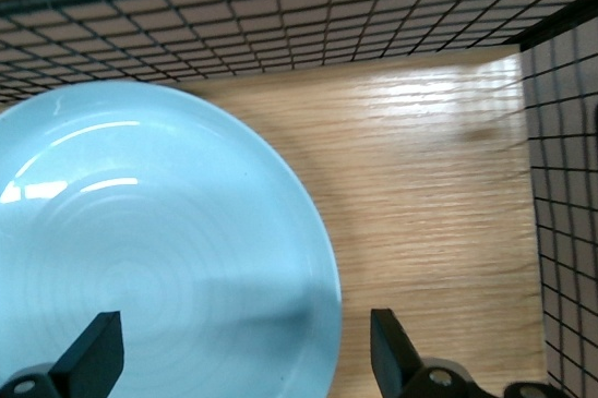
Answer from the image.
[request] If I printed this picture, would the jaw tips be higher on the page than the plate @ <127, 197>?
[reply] no
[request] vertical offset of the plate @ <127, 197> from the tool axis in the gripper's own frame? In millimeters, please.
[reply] 42 up
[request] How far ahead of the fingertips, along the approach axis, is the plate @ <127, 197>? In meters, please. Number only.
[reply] 0.027
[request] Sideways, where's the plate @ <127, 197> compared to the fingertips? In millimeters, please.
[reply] 54 to the left
